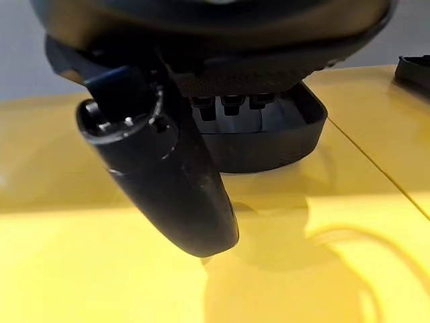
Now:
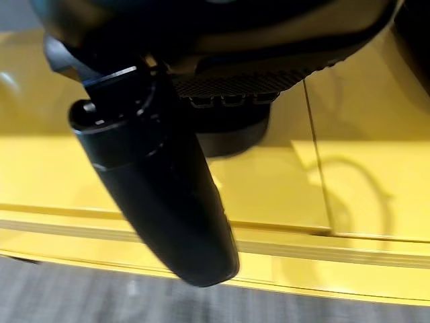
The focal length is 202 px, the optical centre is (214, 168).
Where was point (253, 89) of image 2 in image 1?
on the gripper
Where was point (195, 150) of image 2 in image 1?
on the gripper
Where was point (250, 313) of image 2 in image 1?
out of view
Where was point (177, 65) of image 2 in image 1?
on the gripper
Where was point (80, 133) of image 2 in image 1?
on the gripper
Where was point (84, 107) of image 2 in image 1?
on the gripper
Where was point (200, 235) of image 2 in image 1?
on the gripper
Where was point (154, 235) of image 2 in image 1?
on the gripper
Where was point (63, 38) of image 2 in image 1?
on the gripper
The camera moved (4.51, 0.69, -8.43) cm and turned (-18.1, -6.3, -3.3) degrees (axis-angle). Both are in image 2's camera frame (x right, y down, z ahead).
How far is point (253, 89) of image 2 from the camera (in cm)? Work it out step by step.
Match in image 1: it moves with the camera, so can't triangulate
Depth ≈ 6.9 cm
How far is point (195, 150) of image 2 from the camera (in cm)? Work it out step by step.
Match in image 1: it moves with the camera, so can't triangulate
Depth ≈ 6.6 cm
